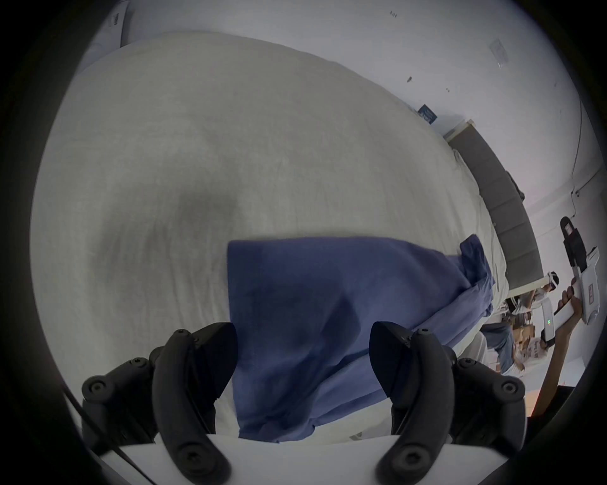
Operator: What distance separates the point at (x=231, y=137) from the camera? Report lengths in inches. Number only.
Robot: 5.5
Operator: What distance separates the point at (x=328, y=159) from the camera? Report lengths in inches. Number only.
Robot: 7.4
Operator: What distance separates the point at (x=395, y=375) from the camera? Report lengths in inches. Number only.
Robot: 2.6
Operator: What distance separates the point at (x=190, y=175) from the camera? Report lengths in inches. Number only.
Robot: 4.5
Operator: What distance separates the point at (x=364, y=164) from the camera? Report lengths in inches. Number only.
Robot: 8.6
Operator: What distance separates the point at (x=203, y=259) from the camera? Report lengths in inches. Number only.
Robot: 4.0
